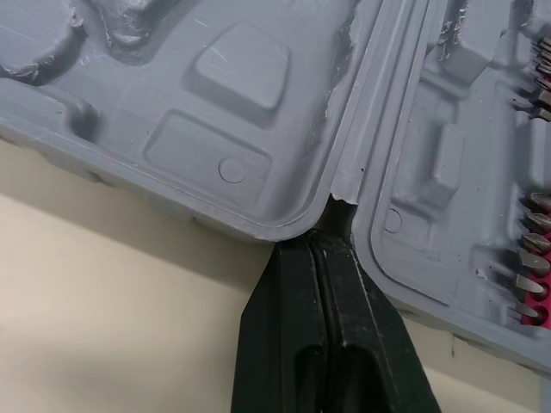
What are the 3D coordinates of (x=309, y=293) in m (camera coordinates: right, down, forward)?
(0.006, 0.016, 0.063)

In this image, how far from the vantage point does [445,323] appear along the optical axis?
85mm

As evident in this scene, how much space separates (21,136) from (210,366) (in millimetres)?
68

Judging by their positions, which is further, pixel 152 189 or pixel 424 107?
pixel 424 107

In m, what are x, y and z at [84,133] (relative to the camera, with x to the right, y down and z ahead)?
(-0.047, -0.018, 0.081)

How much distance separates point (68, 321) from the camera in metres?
0.081

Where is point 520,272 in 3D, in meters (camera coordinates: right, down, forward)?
(0.082, 0.022, 0.111)

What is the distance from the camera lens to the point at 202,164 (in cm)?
9.3

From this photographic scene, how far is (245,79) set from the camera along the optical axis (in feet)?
0.332

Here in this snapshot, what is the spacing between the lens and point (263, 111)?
0.100 meters

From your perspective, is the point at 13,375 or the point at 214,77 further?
the point at 214,77

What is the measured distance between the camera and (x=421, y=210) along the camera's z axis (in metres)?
0.105

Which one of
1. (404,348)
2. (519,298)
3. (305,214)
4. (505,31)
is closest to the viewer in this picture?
(404,348)

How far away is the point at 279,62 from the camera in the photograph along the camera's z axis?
108 mm

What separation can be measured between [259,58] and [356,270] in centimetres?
7.3

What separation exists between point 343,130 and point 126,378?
8.5cm

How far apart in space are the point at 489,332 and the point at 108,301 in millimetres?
98

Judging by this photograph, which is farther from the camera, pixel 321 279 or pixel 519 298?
pixel 519 298

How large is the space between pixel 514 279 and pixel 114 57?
0.142m

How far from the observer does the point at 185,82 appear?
98 millimetres

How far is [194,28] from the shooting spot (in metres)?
0.103

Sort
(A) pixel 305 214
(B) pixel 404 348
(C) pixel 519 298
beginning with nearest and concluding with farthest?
(B) pixel 404 348, (A) pixel 305 214, (C) pixel 519 298

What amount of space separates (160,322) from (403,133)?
0.085 meters
